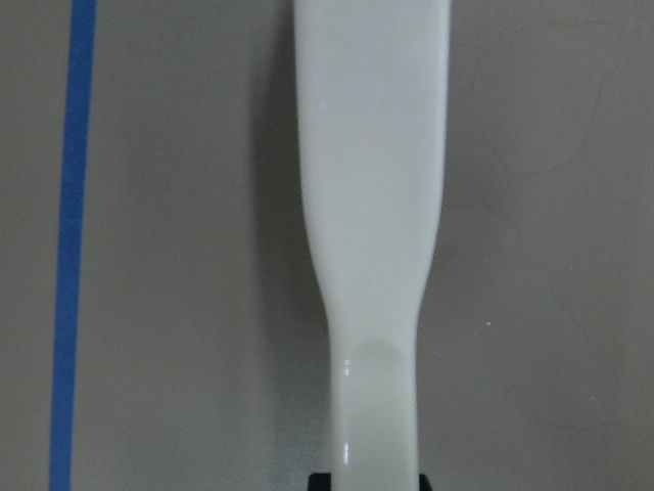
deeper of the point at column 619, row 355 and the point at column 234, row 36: The point at column 619, row 355.
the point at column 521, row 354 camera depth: 0.235m.
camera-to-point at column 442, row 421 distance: 0.236m.
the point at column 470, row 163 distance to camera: 0.220m.
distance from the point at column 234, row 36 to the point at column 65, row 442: 0.202m.
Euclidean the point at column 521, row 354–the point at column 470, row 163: 0.098m.
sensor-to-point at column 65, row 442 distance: 0.222m.
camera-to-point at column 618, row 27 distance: 0.218m.
